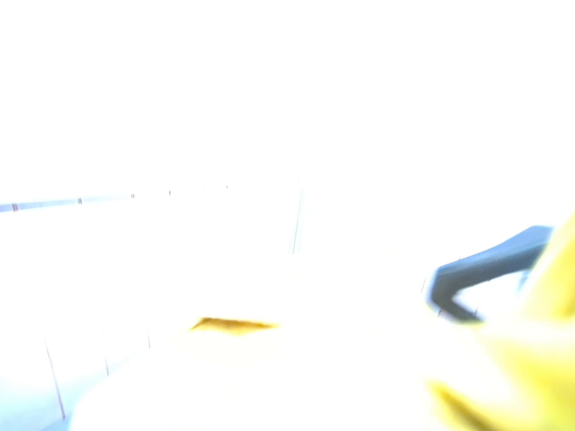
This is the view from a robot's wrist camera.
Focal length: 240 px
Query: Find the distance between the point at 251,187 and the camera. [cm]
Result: 64.4
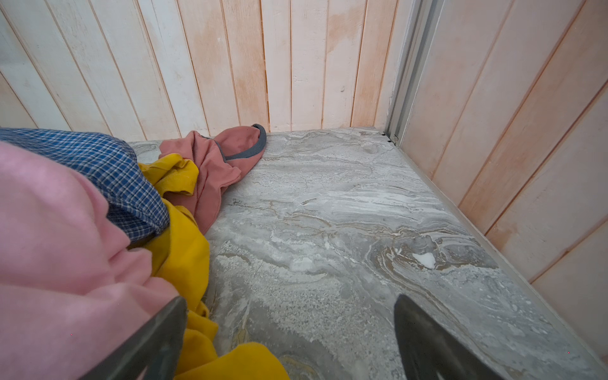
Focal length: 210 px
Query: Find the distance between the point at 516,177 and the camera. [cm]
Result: 26.1
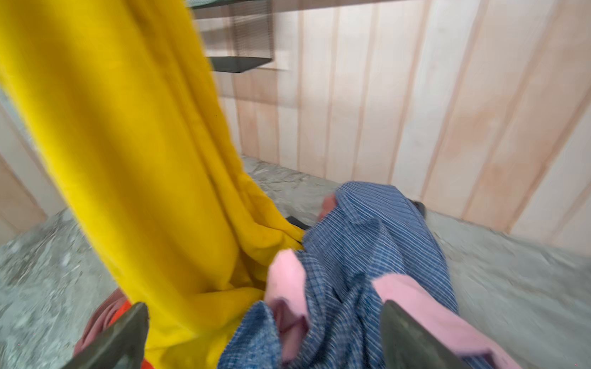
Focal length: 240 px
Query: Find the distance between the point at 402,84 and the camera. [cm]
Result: 45.0
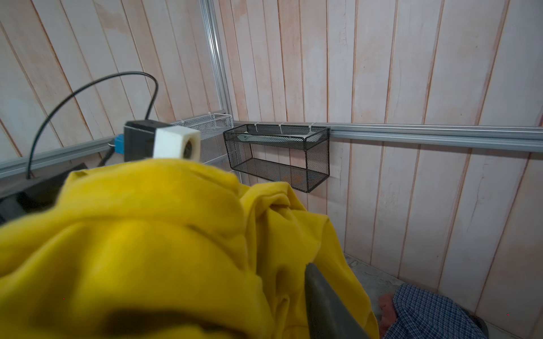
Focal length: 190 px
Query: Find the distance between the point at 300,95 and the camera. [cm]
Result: 57.0
